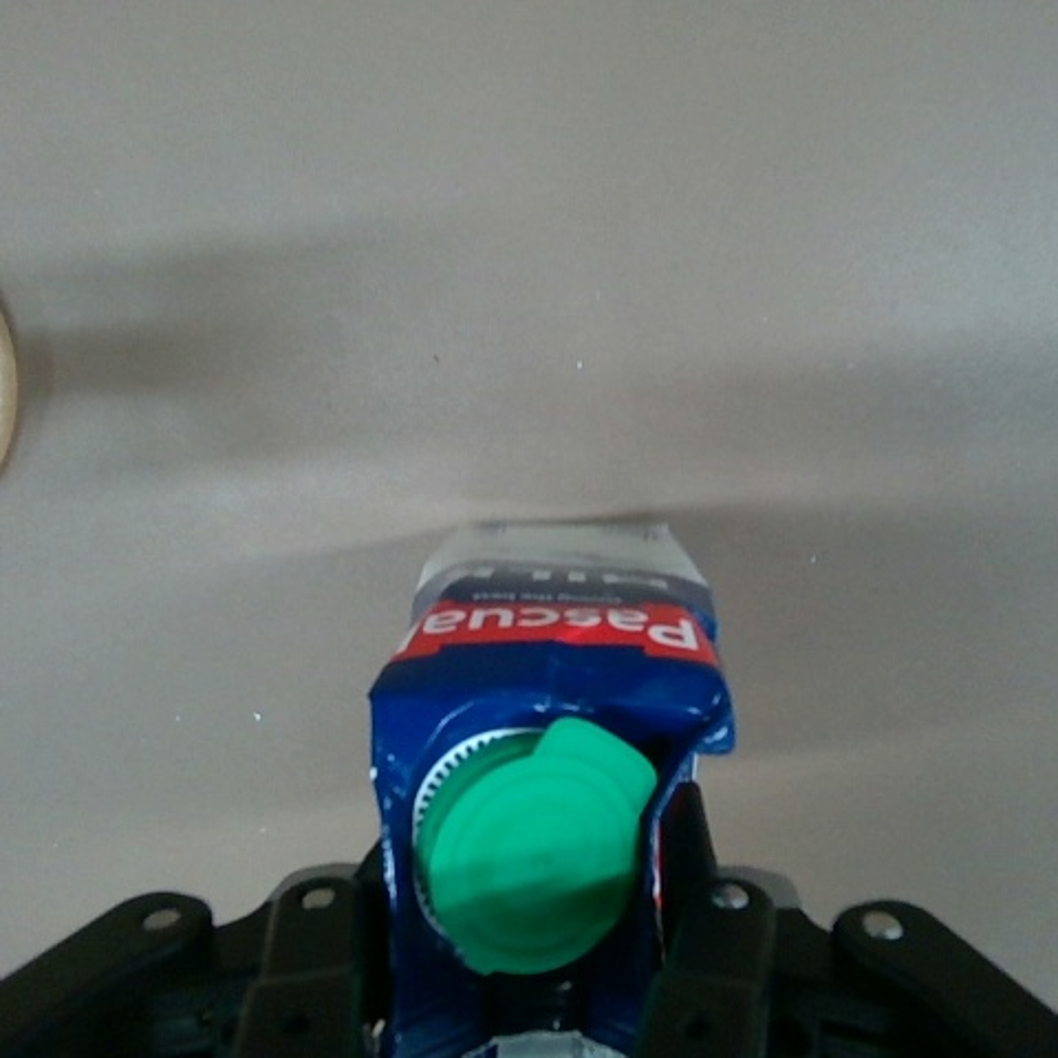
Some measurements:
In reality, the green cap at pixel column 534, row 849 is 3.0cm wide.
